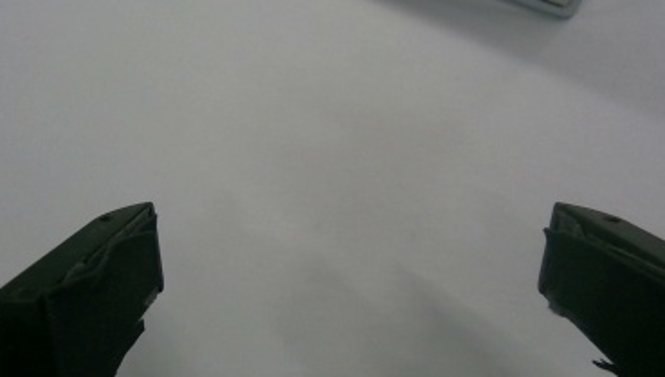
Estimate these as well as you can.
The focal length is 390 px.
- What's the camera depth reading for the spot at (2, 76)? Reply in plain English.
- That's 0.190 m.
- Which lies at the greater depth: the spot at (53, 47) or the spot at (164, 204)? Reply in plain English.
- The spot at (53, 47) sits farther back.
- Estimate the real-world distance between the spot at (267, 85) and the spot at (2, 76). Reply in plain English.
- I'd say 0.136 m.
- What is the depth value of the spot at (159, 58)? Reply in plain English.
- It's about 0.196 m away.
